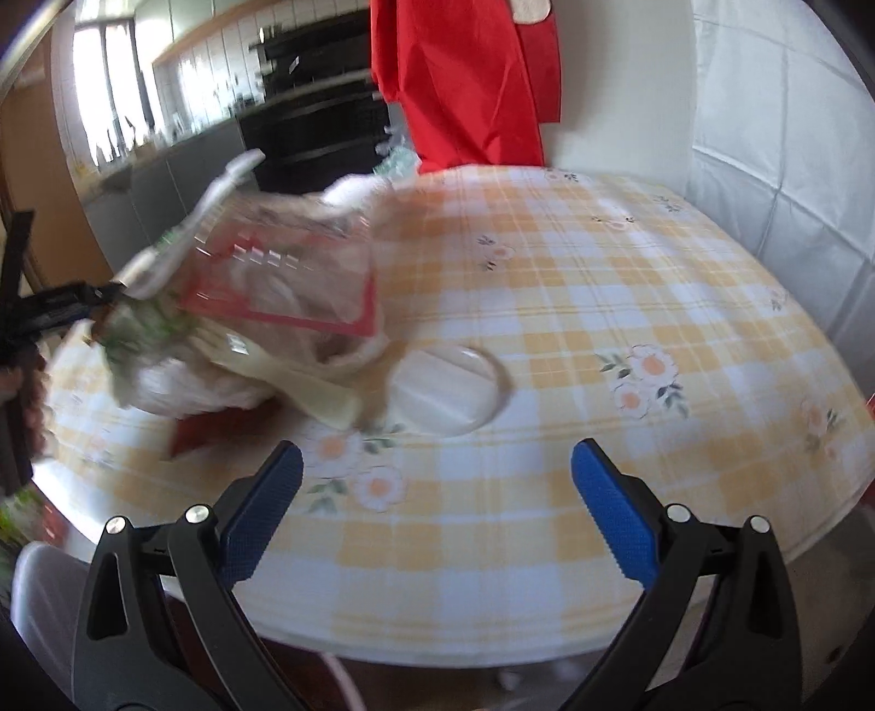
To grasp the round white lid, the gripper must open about 2.7 inches.
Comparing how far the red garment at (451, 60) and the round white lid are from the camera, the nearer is the round white lid.
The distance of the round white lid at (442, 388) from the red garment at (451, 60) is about 18.9 inches.
